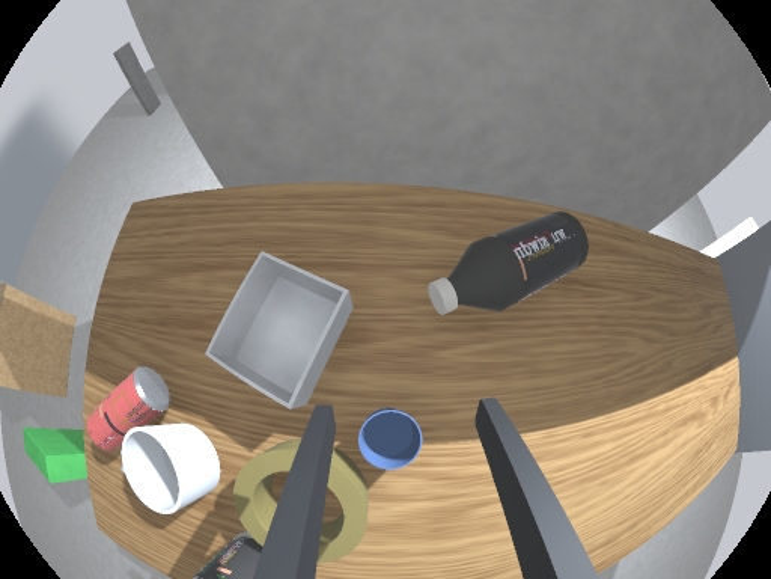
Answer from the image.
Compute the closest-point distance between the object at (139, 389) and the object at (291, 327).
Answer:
93 mm
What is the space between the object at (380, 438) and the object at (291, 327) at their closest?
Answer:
54 mm
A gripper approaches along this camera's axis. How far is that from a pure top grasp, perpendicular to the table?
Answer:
20 degrees
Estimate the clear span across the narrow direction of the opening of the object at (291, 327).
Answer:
82 mm
